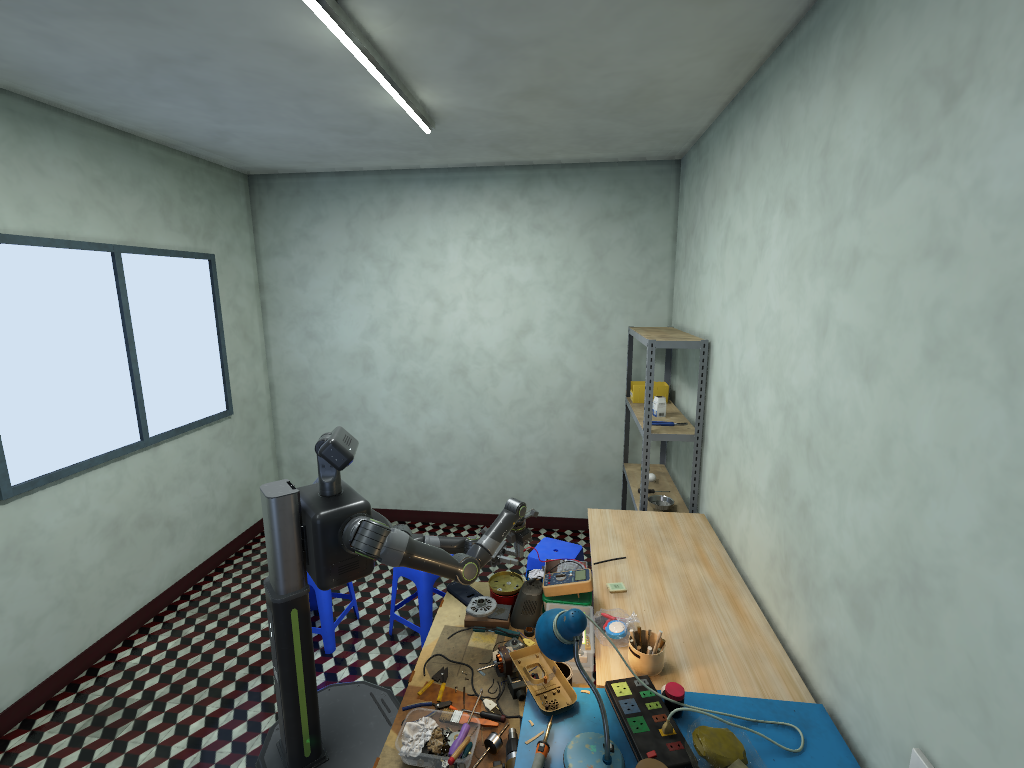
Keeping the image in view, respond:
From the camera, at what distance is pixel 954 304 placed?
91.6cm

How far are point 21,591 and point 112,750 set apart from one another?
80.1 centimetres

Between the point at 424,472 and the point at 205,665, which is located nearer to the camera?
the point at 205,665

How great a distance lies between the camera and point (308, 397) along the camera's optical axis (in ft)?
12.738

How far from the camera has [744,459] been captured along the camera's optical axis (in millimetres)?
1989

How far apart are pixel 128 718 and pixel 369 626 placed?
3.535ft

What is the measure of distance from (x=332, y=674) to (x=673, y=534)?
180.1cm

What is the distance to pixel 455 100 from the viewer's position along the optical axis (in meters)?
2.208

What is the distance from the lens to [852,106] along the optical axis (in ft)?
4.141

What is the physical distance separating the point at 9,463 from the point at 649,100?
3226 millimetres

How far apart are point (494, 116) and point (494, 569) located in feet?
8.941

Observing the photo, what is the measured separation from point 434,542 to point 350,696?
2.328ft

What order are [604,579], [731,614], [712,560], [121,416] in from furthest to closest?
[121,416]
[712,560]
[604,579]
[731,614]

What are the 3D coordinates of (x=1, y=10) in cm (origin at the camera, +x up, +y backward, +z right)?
(113.4, -148.0, -155.0)

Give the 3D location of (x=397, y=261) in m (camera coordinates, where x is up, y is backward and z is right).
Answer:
(0.902, -3.591, -0.844)

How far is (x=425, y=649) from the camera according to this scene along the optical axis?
5.482 feet

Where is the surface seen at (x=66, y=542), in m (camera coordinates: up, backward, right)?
(-0.761, -2.341, -2.139)

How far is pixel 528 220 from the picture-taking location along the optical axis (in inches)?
134.96

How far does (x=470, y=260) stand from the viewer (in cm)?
352.8

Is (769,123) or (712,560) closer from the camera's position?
(769,123)

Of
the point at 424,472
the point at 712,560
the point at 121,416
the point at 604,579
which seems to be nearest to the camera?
the point at 604,579

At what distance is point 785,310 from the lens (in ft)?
5.362

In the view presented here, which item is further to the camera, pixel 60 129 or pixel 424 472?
pixel 424 472
